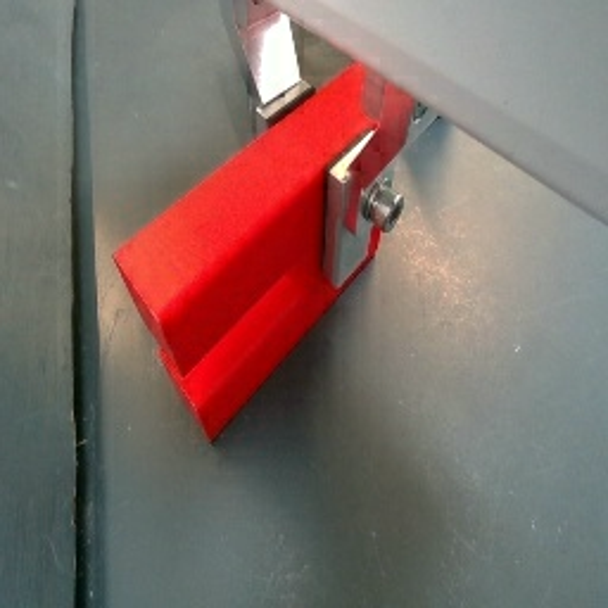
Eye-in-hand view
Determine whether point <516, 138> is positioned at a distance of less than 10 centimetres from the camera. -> yes
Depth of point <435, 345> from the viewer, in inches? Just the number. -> 6
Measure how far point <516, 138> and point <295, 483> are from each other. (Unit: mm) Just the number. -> 106
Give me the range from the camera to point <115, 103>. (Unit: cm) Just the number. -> 25
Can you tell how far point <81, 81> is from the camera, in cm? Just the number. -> 26
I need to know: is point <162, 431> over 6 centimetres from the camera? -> yes
